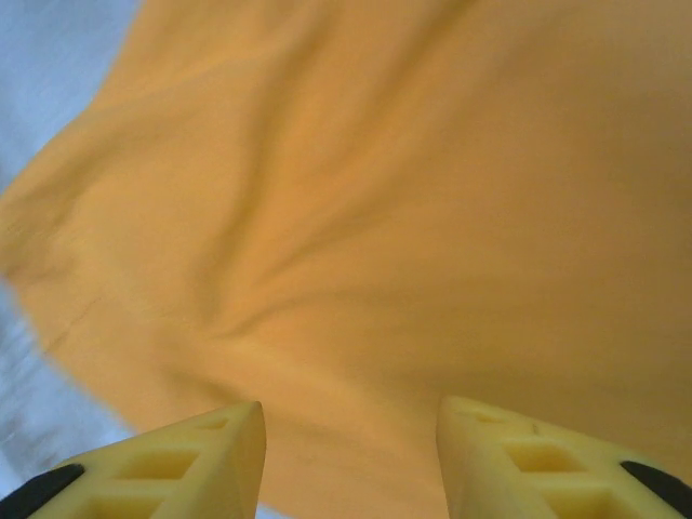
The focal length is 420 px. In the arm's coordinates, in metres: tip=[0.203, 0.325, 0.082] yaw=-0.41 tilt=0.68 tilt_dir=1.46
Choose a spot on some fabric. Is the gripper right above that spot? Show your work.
Fabric: pixel (344, 213)
Spot straight below the gripper: (392, 389)
Offset right in the image ≈ -0.017 m
Offset up in the image ≈ 0.069 m
Image right, in the arm's axes = (cos(yaw), sin(yaw)) = (cos(-0.41), sin(-0.41)) = (0.917, -0.399)
Image up, in the arm's axes = (-sin(yaw), cos(yaw)) = (0.399, 0.917)
Move = offset right × image right + offset up × image up = -0.017 × (0.917, -0.399) + 0.069 × (0.399, 0.917) = (0.012, 0.070) m
Target = tip + move = (0.203, 0.325) + (0.012, 0.070) = (0.215, 0.395) m
Distance to move = √(0.012² + 0.070²) = 0.071 m
Lined up (within 0.02 m)? 0.071 ≥ 0.02, so no
